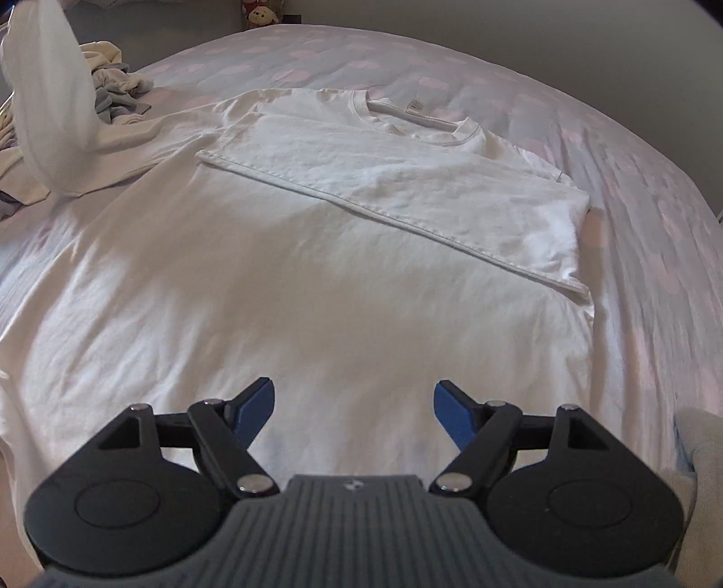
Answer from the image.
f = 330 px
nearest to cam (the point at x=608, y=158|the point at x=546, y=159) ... point at x=546, y=159
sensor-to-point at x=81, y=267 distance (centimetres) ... 24
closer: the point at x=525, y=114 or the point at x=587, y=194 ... point at x=587, y=194
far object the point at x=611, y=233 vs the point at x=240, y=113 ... point at x=240, y=113
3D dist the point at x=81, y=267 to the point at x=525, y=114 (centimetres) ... 77
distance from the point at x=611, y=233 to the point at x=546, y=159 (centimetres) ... 16
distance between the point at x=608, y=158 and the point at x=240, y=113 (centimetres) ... 70
